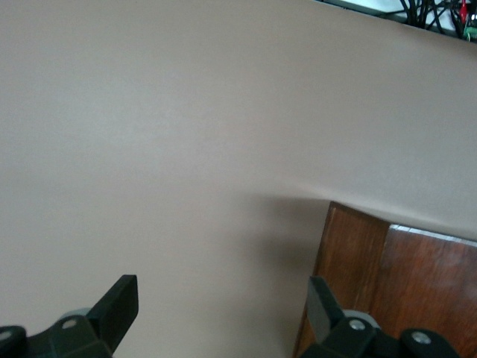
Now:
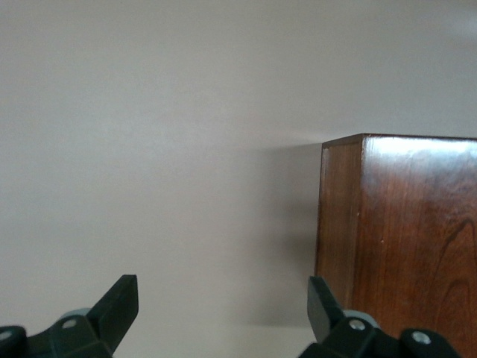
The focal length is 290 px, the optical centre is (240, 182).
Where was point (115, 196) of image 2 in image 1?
[90, 217]
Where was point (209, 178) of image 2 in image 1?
[199, 216]
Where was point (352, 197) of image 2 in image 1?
[363, 285]
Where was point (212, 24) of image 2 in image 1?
[233, 46]
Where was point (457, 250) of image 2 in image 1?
out of view
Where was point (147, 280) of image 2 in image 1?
hidden
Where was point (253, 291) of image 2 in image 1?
[226, 347]
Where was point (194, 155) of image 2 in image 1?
[187, 187]
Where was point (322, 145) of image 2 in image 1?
[330, 202]
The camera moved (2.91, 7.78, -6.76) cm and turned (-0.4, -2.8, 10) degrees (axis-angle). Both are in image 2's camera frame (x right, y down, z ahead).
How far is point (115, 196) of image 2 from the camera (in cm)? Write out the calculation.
Same point in image 1: (90, 217)
Lens distortion: small
Corrected for the turn = (90, 217) rotated by (0.4, 2.8, -10) degrees = (116, 238)
Shift in y = 238 − 196 = 42 px
Pixels from centre = 238 − 182 = 56 px
Depth = (focal length × move down − pixels from centre × move ahead) ÷ shift = (290 × 7.78 − 56 × (-6.76)) ÷ 42 = (2256.2 − (-378.56)) ÷ 42 = 2634.76 ÷ 42 = 62.7 cm
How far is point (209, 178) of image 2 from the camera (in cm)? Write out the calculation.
Same point in image 1: (199, 216)
Lens distortion: small
Corrected for the turn = (199, 216) rotated by (0.4, 2.8, -10) degrees = (220, 219)
Shift in y = 219 − 178 = 41 px
Pixels from centre = 219 − 182 = 37 px
Depth = (focal length × move down − pixels from centre × move ahead) ÷ shift = (290 × 7.78 − 37 × (-6.76)) ÷ 41 = (2256.2 − (-250.12)) ÷ 41 = 2506.32 ÷ 41 = 61.1 cm
